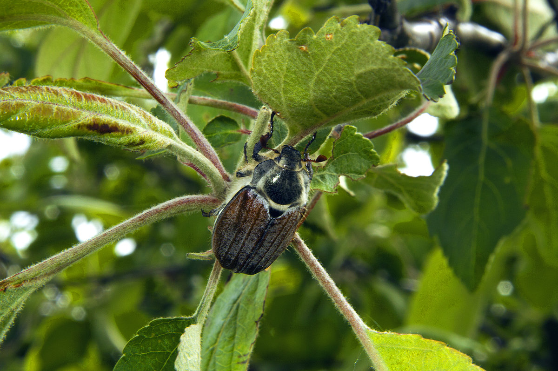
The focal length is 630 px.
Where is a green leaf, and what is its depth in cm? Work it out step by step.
Pixel: (480, 190)
Edges: (460, 279), (500, 114)
Apparent size = √((500 - 460)² + (279 - 114)²) = 170 px
Physical size ≈ 5.3 cm
Distance = focal length × physical size / apparent size = 630 × 5.3 / 170 = 19.6 cm
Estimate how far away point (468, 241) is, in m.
0.193
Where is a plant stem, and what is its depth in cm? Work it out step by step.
Pixel: (159, 97)
Edges: (92, 32), (229, 179)
Apparent size = √((229 - 92)² + (179 - 32)²) = 201 px
Physical size ≈ 3.9 cm
Distance = focal length × physical size / apparent size = 630 × 3.9 / 201 = 12.2 cm
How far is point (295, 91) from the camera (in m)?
0.111
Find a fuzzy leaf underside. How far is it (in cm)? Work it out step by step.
Pixel: (329, 74)
Edges: (253, 79), (410, 71)
Apparent size = √((410 - 253)² + (79 - 71)²) = 157 px
Physical size ≈ 2.7 cm
Distance = focal length × physical size / apparent size = 630 × 2.7 / 157 = 10.8 cm
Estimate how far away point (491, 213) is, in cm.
19.3
